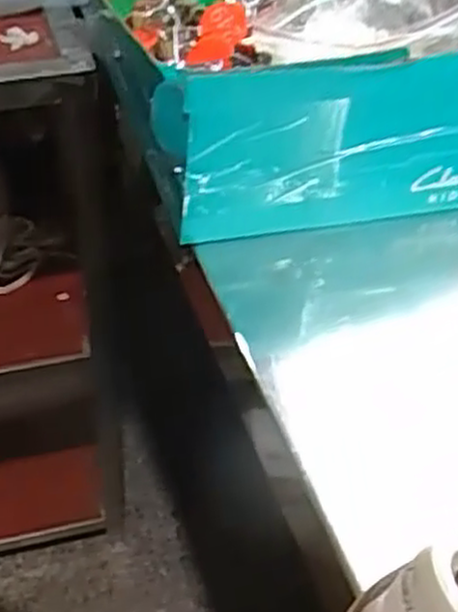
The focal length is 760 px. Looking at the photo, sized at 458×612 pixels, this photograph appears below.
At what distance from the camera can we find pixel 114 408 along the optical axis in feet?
4.104

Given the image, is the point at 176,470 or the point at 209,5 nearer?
the point at 209,5

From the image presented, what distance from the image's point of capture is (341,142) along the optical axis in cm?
48.5

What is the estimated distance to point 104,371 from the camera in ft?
3.942

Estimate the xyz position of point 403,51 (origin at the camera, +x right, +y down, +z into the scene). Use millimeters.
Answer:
(94, -135, 464)

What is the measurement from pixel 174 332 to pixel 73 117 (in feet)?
1.674

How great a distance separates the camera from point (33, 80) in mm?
643

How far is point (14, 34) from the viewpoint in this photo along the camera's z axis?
697mm

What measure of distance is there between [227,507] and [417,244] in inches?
35.06

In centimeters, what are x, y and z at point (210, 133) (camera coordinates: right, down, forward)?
(-1.2, -9.2, 45.0)

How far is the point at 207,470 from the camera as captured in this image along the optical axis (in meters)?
1.322

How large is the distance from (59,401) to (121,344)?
14.5cm

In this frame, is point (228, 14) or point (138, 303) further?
point (138, 303)

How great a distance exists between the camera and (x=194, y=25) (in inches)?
22.88

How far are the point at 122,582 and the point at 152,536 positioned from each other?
3.41 inches

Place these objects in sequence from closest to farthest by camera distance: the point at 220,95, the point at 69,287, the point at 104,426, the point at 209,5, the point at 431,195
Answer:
the point at 220,95, the point at 431,195, the point at 209,5, the point at 69,287, the point at 104,426

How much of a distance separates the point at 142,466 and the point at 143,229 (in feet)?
1.347

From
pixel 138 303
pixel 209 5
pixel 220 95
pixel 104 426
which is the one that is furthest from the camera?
pixel 104 426

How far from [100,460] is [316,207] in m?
0.801

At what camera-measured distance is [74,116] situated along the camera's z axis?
0.692m

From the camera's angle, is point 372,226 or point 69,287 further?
point 69,287

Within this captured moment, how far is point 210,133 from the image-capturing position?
0.450 m

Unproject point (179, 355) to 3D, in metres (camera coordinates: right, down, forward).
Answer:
(-0.079, 0.079, 1.187)
